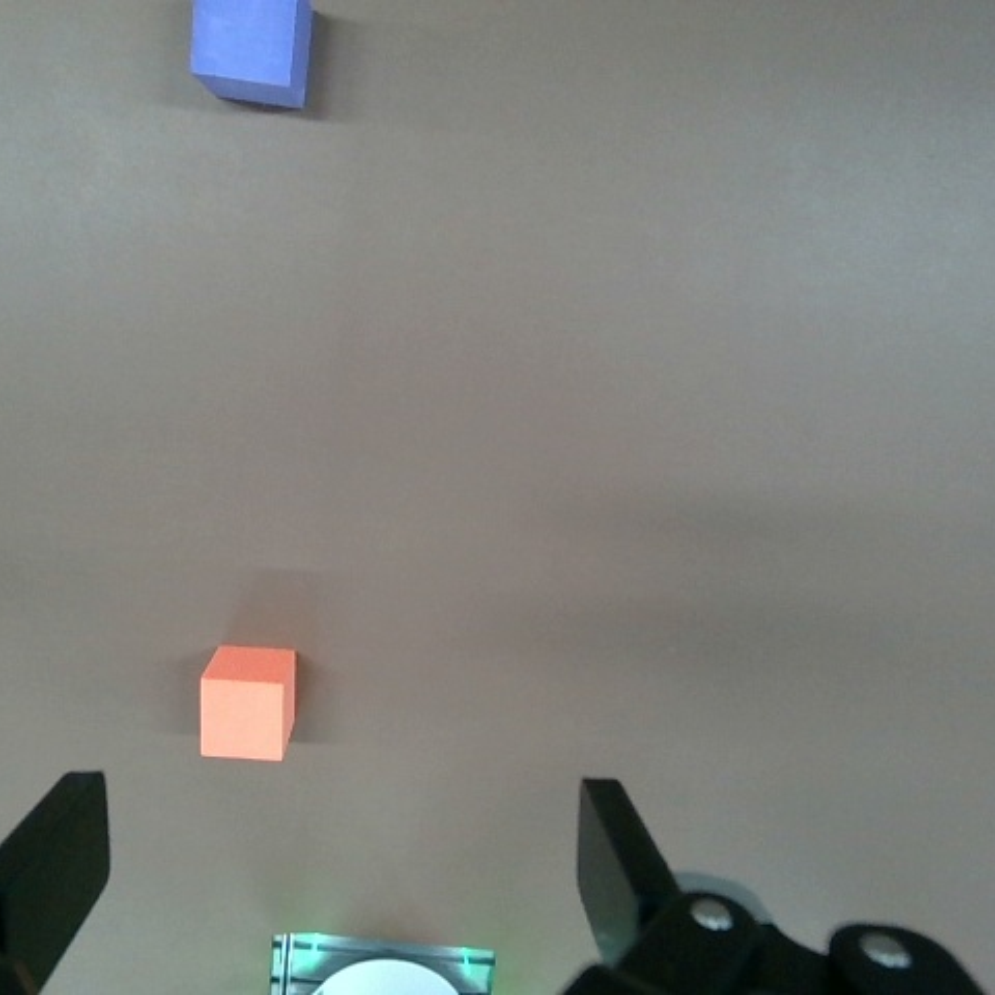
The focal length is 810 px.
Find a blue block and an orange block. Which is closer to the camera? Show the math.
Blue block: at (247, 42), depth ~ 46.7 cm
Orange block: at (247, 685), depth ~ 57.7 cm
Compare the depths: 46.7 < 57.7
Closer to the camera: blue block
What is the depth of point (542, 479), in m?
0.595
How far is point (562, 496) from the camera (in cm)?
59.8
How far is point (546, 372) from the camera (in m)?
0.574
